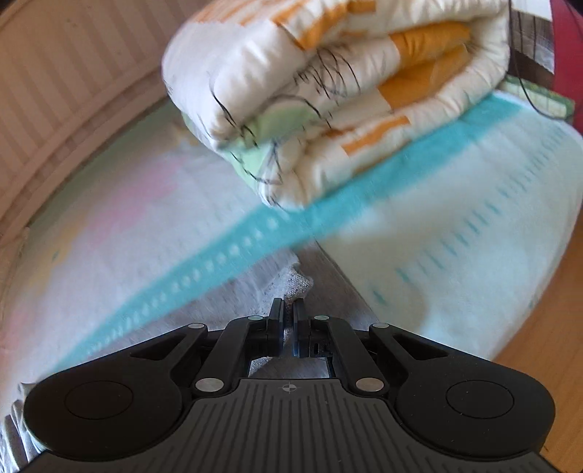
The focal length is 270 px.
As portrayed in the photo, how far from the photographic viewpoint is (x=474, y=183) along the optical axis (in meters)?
0.23

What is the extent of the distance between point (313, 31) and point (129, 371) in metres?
0.23

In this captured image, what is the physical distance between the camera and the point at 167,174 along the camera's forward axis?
1.763 ft

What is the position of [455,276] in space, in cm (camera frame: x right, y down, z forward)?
(12.9, 2.5, 18.8)

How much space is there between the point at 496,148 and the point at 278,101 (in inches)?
10.14

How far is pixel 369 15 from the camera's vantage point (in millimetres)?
165

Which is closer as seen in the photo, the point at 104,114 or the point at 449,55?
the point at 449,55

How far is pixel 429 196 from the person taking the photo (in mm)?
241

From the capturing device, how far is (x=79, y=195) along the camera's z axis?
0.84m

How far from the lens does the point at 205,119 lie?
19.1 centimetres

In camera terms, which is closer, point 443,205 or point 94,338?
point 443,205

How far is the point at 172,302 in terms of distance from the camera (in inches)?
11.47

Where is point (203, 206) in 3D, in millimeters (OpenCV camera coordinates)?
(-124, -57, 389)

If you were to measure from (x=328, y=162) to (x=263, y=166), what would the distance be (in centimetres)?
6.5

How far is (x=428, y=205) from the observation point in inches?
9.31

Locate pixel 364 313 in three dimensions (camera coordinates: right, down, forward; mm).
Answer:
(58, 53, 207)

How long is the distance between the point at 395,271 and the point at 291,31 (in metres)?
0.20

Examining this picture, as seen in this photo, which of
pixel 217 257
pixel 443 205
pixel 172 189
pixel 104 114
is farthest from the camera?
pixel 104 114

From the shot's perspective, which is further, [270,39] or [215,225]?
[215,225]

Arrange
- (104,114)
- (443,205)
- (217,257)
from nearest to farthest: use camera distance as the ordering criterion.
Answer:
1. (443,205)
2. (217,257)
3. (104,114)

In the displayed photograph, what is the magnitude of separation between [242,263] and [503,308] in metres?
0.25

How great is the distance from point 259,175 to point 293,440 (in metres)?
0.24

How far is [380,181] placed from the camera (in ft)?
0.90
